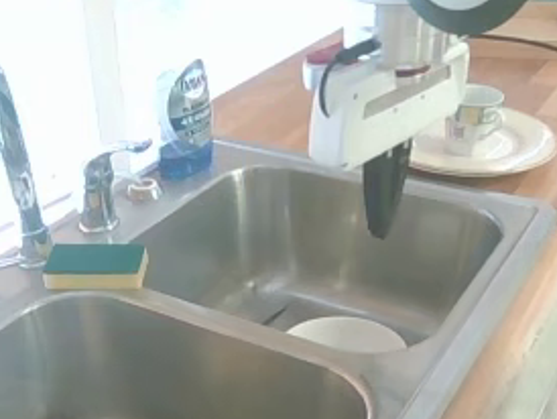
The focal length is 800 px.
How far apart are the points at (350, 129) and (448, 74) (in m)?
0.156
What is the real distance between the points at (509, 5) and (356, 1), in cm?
16.2
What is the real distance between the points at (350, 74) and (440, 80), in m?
0.131
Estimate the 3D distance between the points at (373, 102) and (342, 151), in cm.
5.3
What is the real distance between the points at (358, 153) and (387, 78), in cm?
6.6
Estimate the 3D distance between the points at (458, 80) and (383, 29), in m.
0.143
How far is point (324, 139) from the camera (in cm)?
65.7
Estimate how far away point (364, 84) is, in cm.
64.6
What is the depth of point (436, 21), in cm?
54.8
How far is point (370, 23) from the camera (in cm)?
64.7
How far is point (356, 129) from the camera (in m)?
0.659
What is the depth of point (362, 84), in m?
0.644
